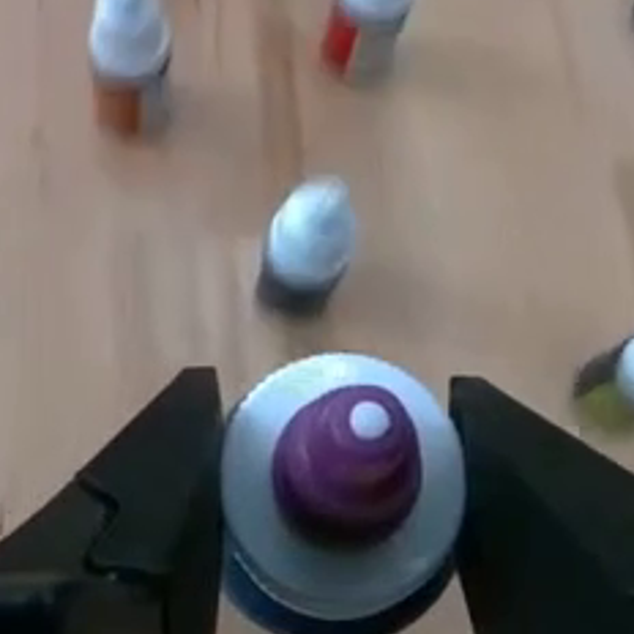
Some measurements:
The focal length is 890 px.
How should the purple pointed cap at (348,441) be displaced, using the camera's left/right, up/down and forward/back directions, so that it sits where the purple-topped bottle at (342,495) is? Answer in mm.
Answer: 0 mm to the left, 5 mm down, 1 mm forward
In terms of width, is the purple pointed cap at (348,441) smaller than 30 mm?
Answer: yes
